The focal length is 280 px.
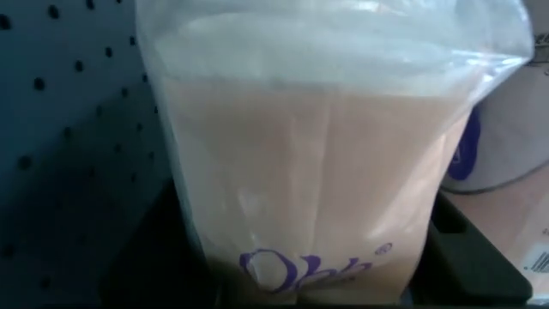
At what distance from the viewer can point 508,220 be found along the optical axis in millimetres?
164

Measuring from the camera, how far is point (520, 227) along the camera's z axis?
159 millimetres
